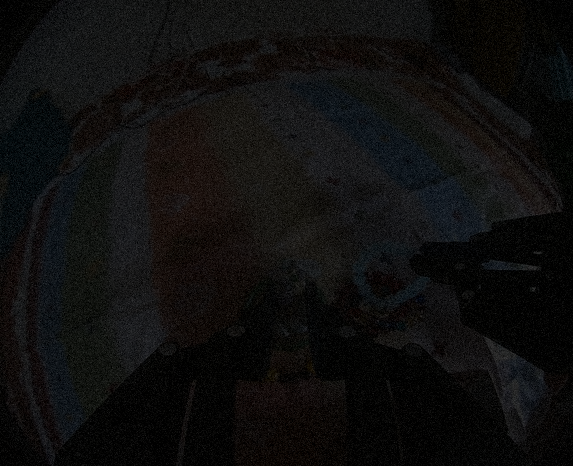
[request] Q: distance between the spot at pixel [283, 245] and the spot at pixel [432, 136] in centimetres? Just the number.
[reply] 37.1
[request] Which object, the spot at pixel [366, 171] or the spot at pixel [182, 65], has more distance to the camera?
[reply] spot at pixel [182, 65]
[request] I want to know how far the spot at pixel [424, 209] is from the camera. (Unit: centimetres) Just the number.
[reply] 23.4
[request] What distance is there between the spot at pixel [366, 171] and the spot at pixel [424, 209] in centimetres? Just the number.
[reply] 9.2
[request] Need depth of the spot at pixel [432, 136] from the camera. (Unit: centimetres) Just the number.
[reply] 33.6
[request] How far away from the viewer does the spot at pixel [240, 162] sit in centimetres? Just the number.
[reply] 28.2
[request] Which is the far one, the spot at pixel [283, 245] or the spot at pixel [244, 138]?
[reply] spot at pixel [244, 138]
